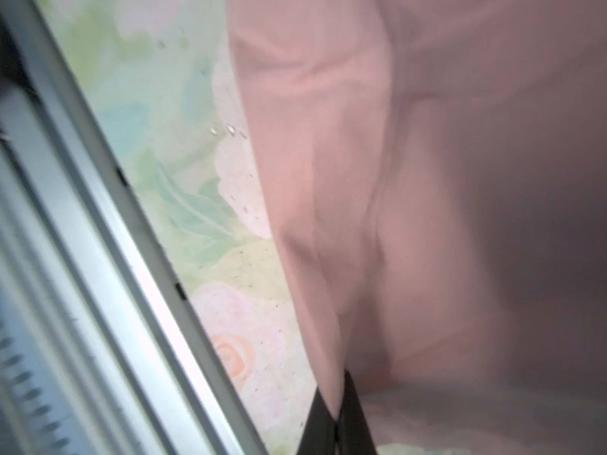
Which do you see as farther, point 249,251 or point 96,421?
point 96,421

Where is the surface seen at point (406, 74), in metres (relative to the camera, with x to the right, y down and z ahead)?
(0.041, -0.056, 0.097)

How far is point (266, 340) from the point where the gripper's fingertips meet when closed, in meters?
0.050

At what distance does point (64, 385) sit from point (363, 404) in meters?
0.174

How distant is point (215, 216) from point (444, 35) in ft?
0.399

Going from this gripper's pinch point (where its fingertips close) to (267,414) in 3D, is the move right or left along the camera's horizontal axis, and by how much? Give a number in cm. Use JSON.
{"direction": "left", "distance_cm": 2.8}

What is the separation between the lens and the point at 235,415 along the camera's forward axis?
0.144m

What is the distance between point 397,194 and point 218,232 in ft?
0.288

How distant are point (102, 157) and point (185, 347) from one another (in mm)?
103

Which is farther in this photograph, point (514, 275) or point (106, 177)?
point (106, 177)

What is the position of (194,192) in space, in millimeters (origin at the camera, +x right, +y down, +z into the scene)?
(-53, -16, 135)

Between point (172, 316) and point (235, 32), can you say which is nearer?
point (235, 32)

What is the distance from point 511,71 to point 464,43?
2.1cm

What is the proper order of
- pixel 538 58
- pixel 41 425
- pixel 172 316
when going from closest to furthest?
1. pixel 538 58
2. pixel 172 316
3. pixel 41 425

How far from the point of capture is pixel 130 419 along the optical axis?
15.8 cm

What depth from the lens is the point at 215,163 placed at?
13.1 centimetres

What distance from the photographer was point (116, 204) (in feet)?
0.481

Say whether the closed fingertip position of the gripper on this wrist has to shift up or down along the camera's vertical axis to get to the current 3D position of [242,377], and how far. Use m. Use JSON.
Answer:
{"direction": "down", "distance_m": 0.022}

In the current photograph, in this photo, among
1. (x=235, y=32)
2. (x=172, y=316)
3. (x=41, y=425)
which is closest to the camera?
(x=235, y=32)

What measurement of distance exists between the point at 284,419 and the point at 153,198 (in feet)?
0.420

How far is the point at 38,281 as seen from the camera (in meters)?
0.161

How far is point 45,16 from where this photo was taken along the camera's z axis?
144 mm

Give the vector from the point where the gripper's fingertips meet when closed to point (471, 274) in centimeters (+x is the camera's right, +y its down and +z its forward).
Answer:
(6.3, -3.4, 1.1)

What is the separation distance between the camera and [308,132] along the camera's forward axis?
4.63 inches

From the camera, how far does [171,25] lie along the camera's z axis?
129mm

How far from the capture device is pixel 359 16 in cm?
10.0

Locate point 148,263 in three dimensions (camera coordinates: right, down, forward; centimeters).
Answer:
(-8.1, 1.8, 14.6)
